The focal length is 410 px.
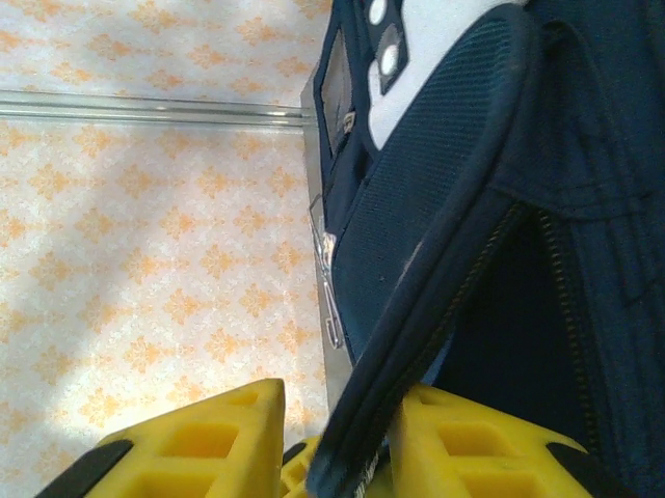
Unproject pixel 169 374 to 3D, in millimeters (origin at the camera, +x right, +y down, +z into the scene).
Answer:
(-272, 210, 659)

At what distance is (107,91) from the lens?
64.3 cm

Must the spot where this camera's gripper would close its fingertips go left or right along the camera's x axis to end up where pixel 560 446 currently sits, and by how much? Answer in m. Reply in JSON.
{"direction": "right", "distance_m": 0.034}

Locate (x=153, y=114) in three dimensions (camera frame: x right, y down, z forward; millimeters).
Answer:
(-308, -220, 678)

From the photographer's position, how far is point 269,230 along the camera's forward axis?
2.429ft

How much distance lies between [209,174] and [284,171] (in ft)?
0.443

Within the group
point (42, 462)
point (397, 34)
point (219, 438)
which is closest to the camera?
point (219, 438)

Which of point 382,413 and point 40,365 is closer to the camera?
point 382,413

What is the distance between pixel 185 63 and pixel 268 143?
20.8cm

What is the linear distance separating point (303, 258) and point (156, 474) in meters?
0.697

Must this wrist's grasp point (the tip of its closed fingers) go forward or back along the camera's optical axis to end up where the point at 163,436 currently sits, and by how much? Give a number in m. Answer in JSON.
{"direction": "back", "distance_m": 0.027}

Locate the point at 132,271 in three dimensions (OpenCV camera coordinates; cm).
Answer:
(-33.3, 4.2, 65.9)

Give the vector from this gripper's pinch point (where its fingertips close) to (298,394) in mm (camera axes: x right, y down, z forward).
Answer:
(-68, 231, 629)

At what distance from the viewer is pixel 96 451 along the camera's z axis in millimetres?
62

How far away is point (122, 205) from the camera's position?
0.664 meters

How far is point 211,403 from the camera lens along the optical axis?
7.7cm

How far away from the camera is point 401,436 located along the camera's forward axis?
0.249 feet

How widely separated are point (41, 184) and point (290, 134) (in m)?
0.418

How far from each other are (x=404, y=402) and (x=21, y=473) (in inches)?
29.48

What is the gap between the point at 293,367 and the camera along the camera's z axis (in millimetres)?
725

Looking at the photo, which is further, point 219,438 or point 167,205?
point 167,205

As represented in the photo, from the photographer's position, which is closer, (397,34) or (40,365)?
(397,34)

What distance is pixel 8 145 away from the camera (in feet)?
2.040

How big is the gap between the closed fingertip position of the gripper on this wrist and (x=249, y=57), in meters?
0.595

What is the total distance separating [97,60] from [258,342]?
49.6 centimetres

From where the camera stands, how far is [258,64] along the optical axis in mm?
608

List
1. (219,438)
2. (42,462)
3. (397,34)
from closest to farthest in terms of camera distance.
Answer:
1. (219,438)
2. (397,34)
3. (42,462)
